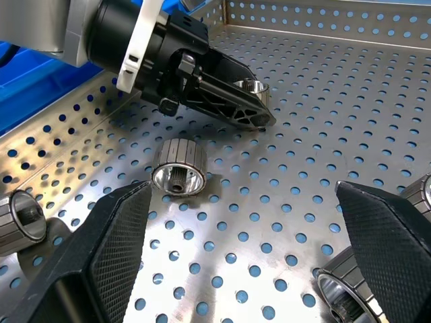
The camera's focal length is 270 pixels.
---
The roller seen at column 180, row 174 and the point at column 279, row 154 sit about 7.9 centimetres from each other.
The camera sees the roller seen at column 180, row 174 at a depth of 17.0 centimetres.
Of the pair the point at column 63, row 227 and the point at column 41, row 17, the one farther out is the point at column 63, row 227.
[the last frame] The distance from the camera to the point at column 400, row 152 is 18.8 centimetres.
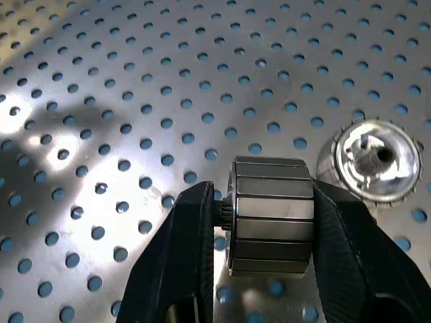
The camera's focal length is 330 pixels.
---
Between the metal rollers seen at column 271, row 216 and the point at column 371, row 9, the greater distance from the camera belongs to the point at column 371, row 9.
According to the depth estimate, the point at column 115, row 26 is 21.2 centimetres from the camera.
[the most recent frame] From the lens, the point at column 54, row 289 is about 14.3 centimetres away.
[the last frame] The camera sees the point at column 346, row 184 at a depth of 12.3 centimetres.
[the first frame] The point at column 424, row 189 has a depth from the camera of 15.1 centimetres.
